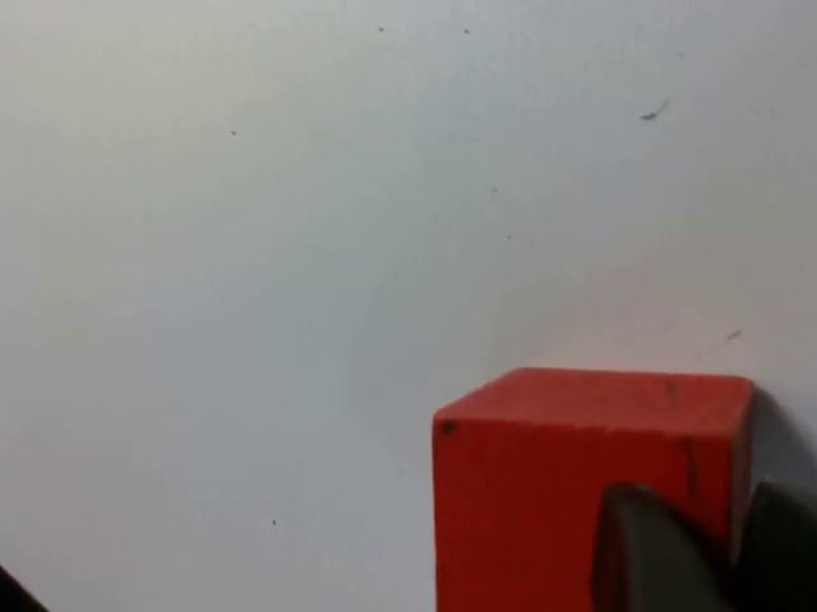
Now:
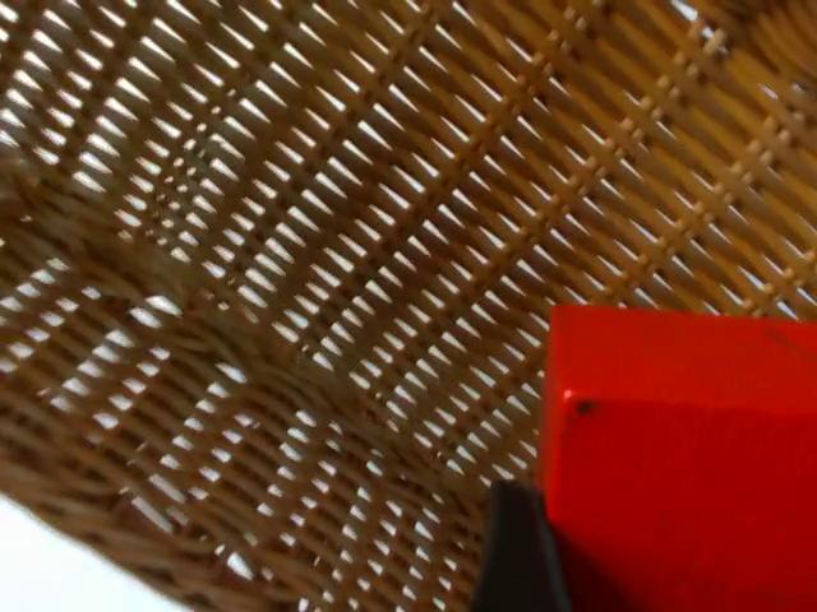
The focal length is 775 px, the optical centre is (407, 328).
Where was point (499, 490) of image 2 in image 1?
on the gripper
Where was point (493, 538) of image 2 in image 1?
on the gripper
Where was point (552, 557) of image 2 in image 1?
on the gripper
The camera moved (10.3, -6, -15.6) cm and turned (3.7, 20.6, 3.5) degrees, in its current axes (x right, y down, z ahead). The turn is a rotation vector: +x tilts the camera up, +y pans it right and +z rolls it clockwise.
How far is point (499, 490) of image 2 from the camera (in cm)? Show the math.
Match in image 1: it moves with the camera, so can't triangulate
Depth ≈ 11.2 cm
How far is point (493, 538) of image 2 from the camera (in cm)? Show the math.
Match in image 1: it moves with the camera, so can't triangulate
Depth ≈ 9.8 cm
